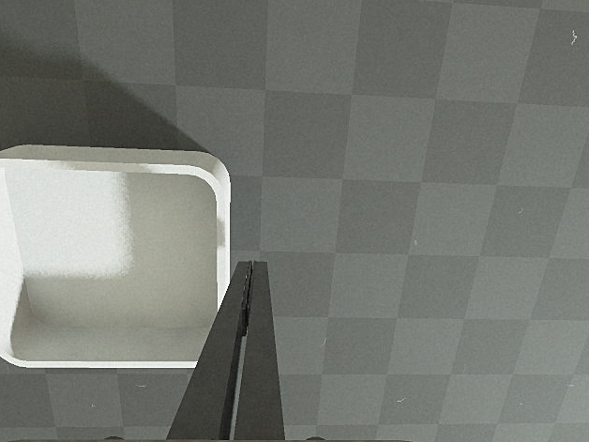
What is the distance between the spot at pixel (526, 110) and the tray located at (97, 252), measured point to point? Use mm. Roughly is fine. Tell me briefly.
Looks like 226 millimeters.

The spot at pixel (245, 233) — depth? Use mm. Roughly is fine. Tell me briefly.
Approximately 213 millimeters.

From the camera, how far is the spot at pixel (425, 176)? Use mm. Roughly is fine. Tell me briefly.
About 211 millimeters.

Could you estimate how far the spot at pixel (99, 241) is from the camera? Use mm. Roughly is fine. Tell me briefly.
It's roughly 205 millimeters from the lens.

Find the depth of the tray located at (97, 252). Use mm. Roughly is fine. Tell me briefly.
The camera is 207 millimeters from the tray located at (97, 252).

I'd like the distance from the camera to the spot at pixel (399, 25). Use mm. Roughly is fine. Tell me briefly.
Around 186 millimeters.

I'd like the distance from the camera to the spot at pixel (109, 221). Use mm. Roughly is fine. Tell me briefly.
Its depth is about 202 millimeters.

What distance separates the spot at pixel (245, 233) from the spot at pixel (399, 25)? Use mm. Roughly is fine. Tell me briefly.
~122 millimeters

